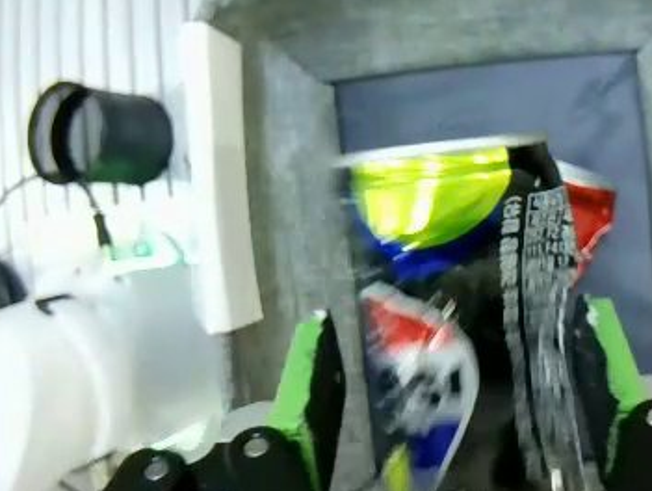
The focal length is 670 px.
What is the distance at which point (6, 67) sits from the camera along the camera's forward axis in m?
0.641

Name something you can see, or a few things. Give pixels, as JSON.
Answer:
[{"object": "red can", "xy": [589, 216]}]

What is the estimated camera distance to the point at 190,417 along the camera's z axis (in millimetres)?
508

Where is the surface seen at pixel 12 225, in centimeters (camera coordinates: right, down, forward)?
(-32.6, -1.5, 65.0)

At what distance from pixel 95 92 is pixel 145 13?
4.14 inches

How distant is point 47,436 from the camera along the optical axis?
0.354 m

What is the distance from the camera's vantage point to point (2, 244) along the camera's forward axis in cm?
65.7

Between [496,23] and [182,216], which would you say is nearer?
[496,23]

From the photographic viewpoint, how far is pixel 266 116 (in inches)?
13.37

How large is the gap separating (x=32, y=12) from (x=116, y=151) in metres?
0.233

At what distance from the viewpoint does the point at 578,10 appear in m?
0.298

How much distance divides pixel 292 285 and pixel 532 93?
156 mm

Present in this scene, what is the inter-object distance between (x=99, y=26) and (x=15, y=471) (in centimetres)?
42.2

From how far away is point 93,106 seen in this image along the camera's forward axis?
0.514 meters

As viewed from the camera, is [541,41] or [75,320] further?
[75,320]

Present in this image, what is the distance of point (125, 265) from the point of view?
0.511 metres

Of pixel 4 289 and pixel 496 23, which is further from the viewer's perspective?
pixel 4 289

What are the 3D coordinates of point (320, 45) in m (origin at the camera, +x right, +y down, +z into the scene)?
(-0.004, -0.102, 0.339)
